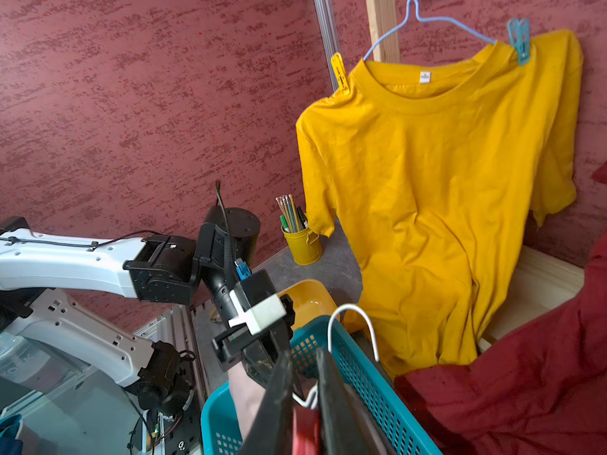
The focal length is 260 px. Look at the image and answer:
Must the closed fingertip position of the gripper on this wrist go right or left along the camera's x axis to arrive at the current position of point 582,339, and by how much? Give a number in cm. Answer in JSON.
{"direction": "right", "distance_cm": 33.8}

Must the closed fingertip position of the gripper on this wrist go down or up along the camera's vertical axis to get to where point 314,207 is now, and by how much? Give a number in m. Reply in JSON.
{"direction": "up", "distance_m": 0.089}

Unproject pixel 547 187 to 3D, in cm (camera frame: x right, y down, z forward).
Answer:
(39.5, -6.1, 41.4)

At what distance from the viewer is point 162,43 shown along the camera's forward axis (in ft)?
1.865

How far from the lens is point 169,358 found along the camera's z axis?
50.8 centimetres

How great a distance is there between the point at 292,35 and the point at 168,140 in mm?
432

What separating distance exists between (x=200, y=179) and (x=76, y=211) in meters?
0.286

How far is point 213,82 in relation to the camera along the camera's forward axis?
645 mm

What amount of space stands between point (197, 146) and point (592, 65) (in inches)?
29.97

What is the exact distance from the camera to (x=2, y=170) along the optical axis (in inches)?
20.24

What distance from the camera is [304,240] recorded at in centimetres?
71.5

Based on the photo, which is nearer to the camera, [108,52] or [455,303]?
[455,303]

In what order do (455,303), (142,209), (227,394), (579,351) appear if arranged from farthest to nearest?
(142,209)
(455,303)
(227,394)
(579,351)

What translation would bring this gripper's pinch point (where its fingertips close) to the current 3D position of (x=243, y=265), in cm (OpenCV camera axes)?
(-7.2, -0.6, 21.1)

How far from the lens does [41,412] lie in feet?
2.111

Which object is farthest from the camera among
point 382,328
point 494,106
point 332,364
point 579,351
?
point 382,328

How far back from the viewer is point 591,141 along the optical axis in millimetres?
395

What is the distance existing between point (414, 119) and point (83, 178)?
2.326ft

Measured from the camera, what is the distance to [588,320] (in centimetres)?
31.1

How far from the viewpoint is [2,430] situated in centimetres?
53.0

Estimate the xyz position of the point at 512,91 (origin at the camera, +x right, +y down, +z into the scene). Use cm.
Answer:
(30.9, -18.8, 37.4)

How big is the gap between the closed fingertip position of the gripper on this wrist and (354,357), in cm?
35.9

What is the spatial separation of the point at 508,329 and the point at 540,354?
0.121 metres

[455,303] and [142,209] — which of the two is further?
[142,209]

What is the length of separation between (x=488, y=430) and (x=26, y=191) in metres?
0.923

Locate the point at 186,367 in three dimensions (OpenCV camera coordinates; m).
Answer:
(-0.277, 0.310, 0.610)

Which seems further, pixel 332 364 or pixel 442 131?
pixel 442 131
